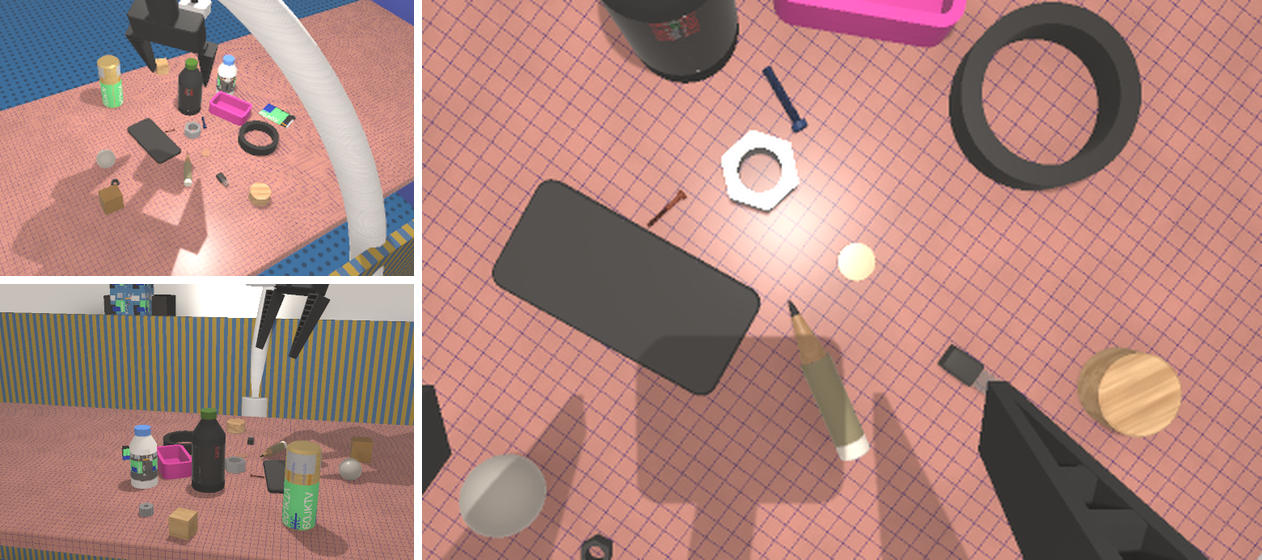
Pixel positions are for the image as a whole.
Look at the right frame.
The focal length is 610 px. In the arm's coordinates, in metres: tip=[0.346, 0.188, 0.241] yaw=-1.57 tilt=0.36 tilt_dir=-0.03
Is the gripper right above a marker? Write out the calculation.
Marker: at (828, 391)
Going straight down, the gripper lands at: (754, 317)
Gap right in the picture ≈ 0.042 m
Gap up in the picture ≈ -0.040 m
Picture right, in the arm's axes = (cos(yaw), sin(yaw)) = (cos(-1.57), sin(-1.57)) = (0.001, -1.000)
Picture up, in the arm's axes = (-sin(yaw), cos(yaw)) = (1.000, 0.001)
Move = gap right × picture right + gap up × picture up = 0.042 × (0.001, -1.000) + (-0.040) × (1.000, 0.001) = (-0.040, -0.042) m
Goal = tip + move = (0.346, 0.188) + (-0.040, -0.042) = (0.306, 0.146) m
Distance to move = √((-0.040)² + (-0.042)²) = 0.058 m
Lined up (within 0.02 m)? 0.058 ≥ 0.02, so no
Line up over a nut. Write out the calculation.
Nut: at (754, 148)
Going straight down, the gripper lands at: (754, 317)
Gap right in the picture ≈ 0.000 m
Gap up in the picture ≈ 0.093 m
Picture right, in the arm's axes = (cos(yaw), sin(yaw)) = (cos(-1.57), sin(-1.57)) = (0.001, -1.000)
Picture up, in the arm's axes = (-sin(yaw), cos(yaw)) = (1.000, 0.001)
Move = gap right × picture right + gap up × picture up = 0.000 × (0.001, -1.000) + 0.093 × (1.000, 0.001) = (0.093, 0.000) m
Goal = tip + move = (0.346, 0.188) + (0.093, 0.000) = (0.439, 0.188) m
Distance to move = √(0.093² + 0.000²) = 0.093 m
Lined up already (within 0.02 m)? 0.093 ≥ 0.02, so no
